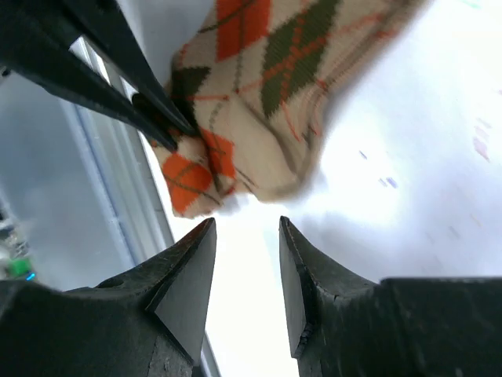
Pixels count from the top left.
gripper tip distance to the fabric at [253, 80] (mm) = 69
